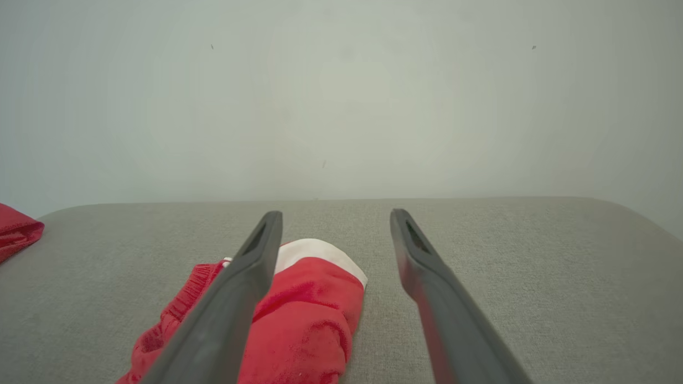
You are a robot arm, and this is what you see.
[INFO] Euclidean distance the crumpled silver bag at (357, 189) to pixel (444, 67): Not in view.
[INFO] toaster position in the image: Toaster not found.
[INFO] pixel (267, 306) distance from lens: 20 centimeters.
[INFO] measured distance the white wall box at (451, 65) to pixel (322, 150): White wall box not found.
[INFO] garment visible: Yep.
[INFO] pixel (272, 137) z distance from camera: 58 centimeters.
